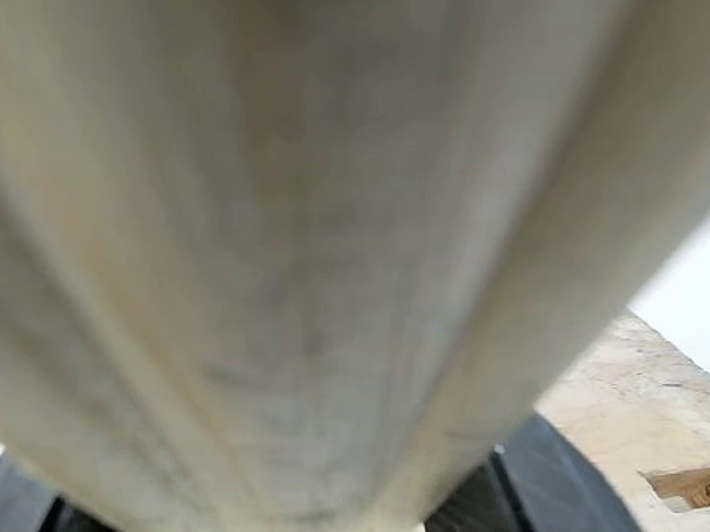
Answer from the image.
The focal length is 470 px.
Range to the point at (173, 211)? 0.037 metres
What distance is there between the point at (235, 134) and the point at (173, 211)? 0.008 metres
depth from camera for the point at (235, 134) 0.036 metres
I need to know which is nearer the camera, the point at (244, 342) or the point at (416, 513). the point at (244, 342)
How far is the point at (233, 320) from me, looking through this camera? 0.044 metres
